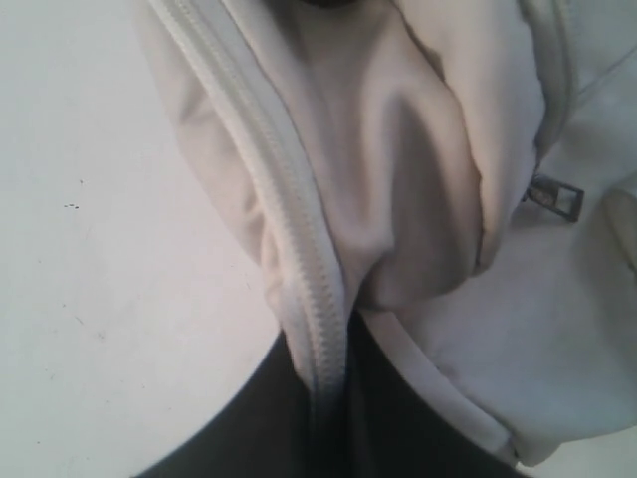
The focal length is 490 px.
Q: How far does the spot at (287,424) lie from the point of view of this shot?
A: About 72 millimeters.
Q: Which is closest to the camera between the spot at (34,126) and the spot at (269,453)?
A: The spot at (269,453), I think.
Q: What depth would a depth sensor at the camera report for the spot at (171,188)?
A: I'd estimate 295 millimeters.
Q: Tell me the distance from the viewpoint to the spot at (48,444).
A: Its depth is about 274 millimeters.
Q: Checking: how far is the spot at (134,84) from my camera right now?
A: 308 millimeters.
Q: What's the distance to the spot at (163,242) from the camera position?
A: About 290 millimeters from the camera.
